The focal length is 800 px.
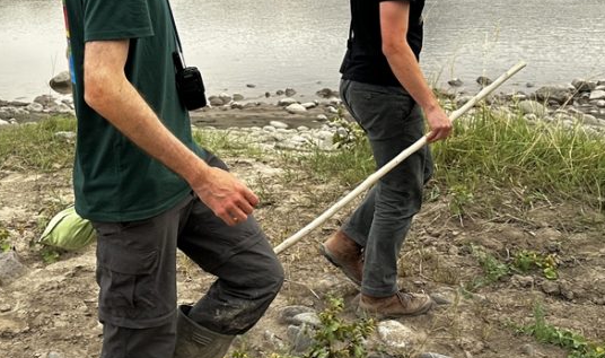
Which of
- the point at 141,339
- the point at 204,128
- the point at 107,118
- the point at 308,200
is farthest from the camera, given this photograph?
the point at 204,128

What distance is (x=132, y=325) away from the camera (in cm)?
234

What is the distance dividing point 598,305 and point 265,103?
19.8 feet

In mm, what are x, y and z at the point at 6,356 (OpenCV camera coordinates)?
(-1304, 784, 3434)

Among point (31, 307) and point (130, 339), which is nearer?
point (130, 339)

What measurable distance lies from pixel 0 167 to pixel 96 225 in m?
3.99

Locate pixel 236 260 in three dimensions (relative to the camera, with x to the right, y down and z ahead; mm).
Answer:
(-216, 262, 2590)

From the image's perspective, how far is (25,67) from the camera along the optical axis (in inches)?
471

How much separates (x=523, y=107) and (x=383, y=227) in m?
3.46

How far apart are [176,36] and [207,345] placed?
1030 millimetres

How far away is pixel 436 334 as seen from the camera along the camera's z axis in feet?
12.3

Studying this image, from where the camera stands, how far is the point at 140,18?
6.64ft

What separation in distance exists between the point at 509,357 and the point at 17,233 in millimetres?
2831

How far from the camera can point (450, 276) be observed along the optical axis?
4.26 m

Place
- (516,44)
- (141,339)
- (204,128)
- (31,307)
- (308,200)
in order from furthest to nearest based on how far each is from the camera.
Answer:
(516,44) → (204,128) → (308,200) → (31,307) → (141,339)

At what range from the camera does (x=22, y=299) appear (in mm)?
3933

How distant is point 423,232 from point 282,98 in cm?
526

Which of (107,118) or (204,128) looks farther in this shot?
(204,128)

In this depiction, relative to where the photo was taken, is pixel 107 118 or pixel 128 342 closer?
pixel 107 118

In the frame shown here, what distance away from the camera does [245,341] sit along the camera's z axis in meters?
3.65

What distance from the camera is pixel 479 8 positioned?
1534cm

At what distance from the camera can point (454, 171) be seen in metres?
5.38

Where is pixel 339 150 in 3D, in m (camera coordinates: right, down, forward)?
(0.26, -0.21, 5.91)
